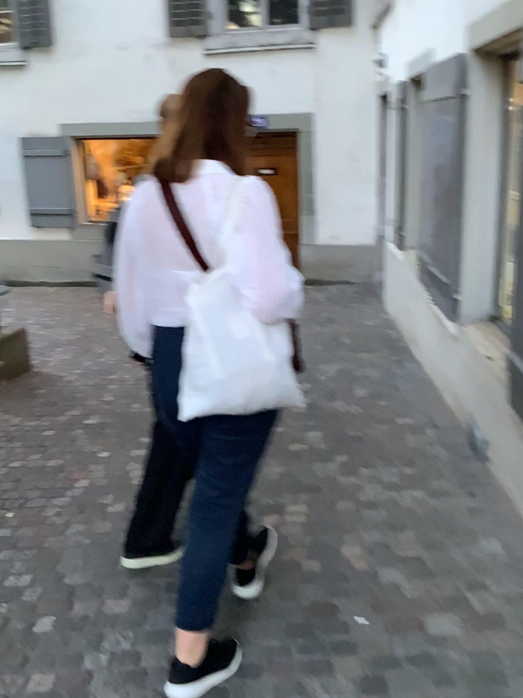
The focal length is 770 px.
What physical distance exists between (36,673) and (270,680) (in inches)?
27.7

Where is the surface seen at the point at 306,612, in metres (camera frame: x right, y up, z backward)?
(0.15, -0.86, -2.54)

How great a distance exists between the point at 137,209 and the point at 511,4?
6.54 feet

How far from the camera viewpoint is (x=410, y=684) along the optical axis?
2141 millimetres

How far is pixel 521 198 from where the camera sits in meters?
2.78

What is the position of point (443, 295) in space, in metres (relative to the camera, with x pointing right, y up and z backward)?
(1.10, 0.32, -4.64)

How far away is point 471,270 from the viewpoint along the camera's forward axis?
419cm

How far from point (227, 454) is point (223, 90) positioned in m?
0.93

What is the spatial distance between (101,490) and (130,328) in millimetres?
1790

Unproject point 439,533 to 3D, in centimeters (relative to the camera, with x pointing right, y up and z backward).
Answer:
(69, -71, -300)

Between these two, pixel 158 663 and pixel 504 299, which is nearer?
pixel 158 663

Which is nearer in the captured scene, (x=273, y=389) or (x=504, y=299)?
(x=273, y=389)

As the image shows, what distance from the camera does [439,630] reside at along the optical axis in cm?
237

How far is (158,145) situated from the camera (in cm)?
193

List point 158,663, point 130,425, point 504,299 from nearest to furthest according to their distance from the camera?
point 158,663
point 504,299
point 130,425

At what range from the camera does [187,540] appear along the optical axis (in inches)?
84.0

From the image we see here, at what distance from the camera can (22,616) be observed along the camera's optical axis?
104 inches

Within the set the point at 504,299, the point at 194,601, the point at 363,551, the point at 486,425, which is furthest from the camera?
the point at 504,299

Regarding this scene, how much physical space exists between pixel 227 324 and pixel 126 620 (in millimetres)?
1301

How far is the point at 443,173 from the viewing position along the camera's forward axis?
448cm

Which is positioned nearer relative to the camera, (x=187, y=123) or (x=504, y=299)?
(x=187, y=123)

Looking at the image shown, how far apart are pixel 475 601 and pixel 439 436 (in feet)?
5.50

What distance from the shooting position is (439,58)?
4434mm
